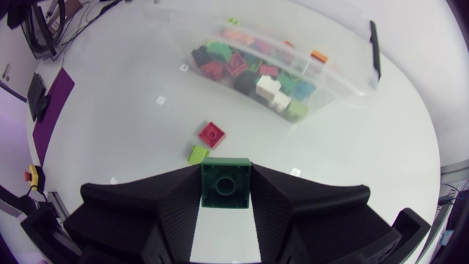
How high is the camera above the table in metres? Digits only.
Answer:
0.274
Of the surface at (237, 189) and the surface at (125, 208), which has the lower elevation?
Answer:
surface at (237, 189)
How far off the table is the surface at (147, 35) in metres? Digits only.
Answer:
0.000
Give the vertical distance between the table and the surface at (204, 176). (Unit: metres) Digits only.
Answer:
0.176
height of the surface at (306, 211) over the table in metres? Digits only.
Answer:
0.227
